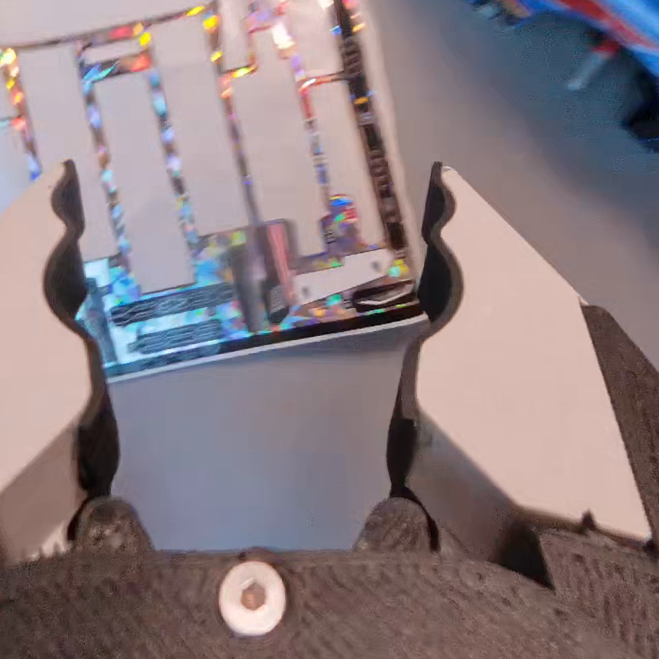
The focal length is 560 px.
The actual distance between the surface at (139, 377) and the surface at (133, 502) is close to 4.7 cm.
The surface at (185, 36) lies at a distance from the surface at (21, 169) of about 8.2 cm.
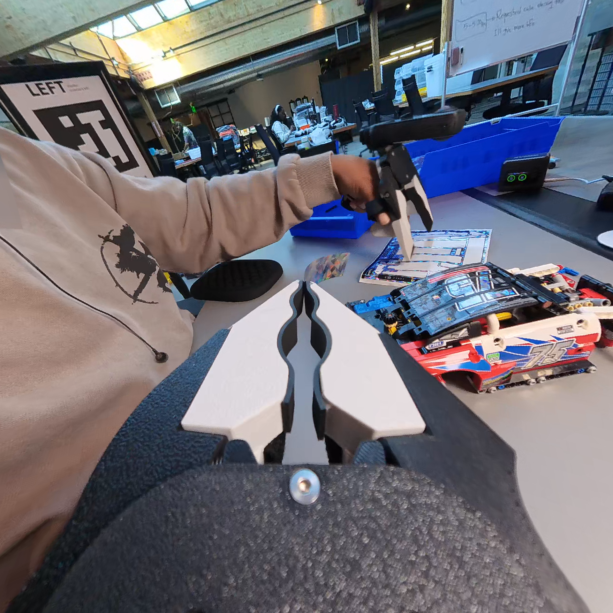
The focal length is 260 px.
The actual distance between the surface at (83, 129) and the surface at (425, 372) is close to 89.8 cm.
The surface at (260, 289) lies at a distance from the surface at (577, 214) of about 52.9 cm.
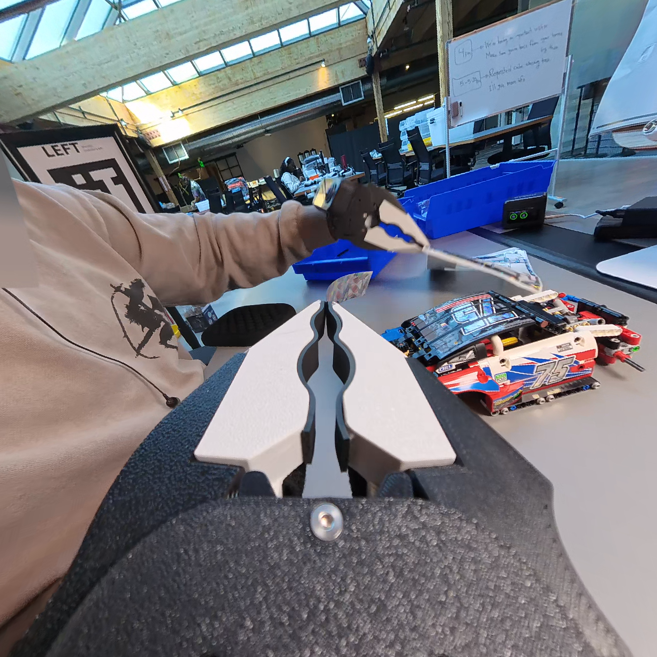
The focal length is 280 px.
The actual distance between the surface at (618, 481) and the surface at (591, 260) is close to 37.4 cm.
The surface at (39, 75) lies at a distance from the surface at (622, 559) of about 691.5 cm.
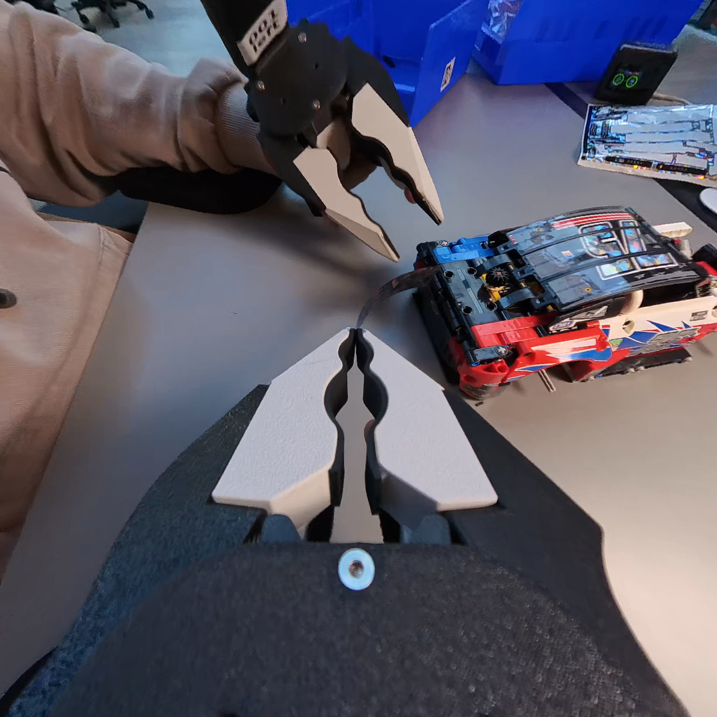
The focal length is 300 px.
The actual distance between the surface at (32, 354) and the surface at (599, 90) is close to 75.4 cm.
The surface at (425, 346) lies at a distance from the surface at (170, 442) of about 18.8 cm.
